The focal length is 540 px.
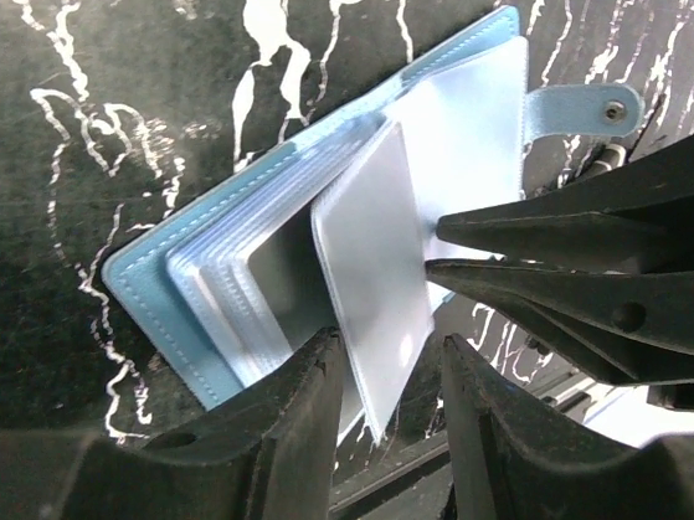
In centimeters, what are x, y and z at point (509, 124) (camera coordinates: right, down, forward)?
(6.1, -5.1, 19.8)

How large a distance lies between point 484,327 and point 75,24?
221mm

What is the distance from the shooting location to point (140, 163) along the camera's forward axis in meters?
0.125

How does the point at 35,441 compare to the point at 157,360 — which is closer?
the point at 35,441

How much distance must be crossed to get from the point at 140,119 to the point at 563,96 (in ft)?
0.554

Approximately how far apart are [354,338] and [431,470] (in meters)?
0.179

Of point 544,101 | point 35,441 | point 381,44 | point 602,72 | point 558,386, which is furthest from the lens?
point 558,386

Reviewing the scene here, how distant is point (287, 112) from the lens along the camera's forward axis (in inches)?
5.73

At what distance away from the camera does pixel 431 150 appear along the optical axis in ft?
0.598

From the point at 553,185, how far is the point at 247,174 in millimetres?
183

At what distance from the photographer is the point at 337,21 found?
0.145m

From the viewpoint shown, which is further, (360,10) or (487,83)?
(487,83)

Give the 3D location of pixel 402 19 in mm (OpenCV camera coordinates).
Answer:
(17, -72, 161)

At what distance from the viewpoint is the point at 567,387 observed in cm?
42.2

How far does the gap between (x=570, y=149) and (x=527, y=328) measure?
123mm

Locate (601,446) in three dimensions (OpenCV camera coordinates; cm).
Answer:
(3.4, 2.5, 6.7)

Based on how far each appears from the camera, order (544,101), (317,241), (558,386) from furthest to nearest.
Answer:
(558,386)
(544,101)
(317,241)

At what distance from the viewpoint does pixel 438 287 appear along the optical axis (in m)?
0.212

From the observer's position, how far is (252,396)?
0.097m

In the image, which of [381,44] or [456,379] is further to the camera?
[381,44]

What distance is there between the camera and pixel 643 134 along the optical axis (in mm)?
319

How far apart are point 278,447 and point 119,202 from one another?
0.076m

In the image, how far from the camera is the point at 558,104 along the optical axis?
21.9 centimetres
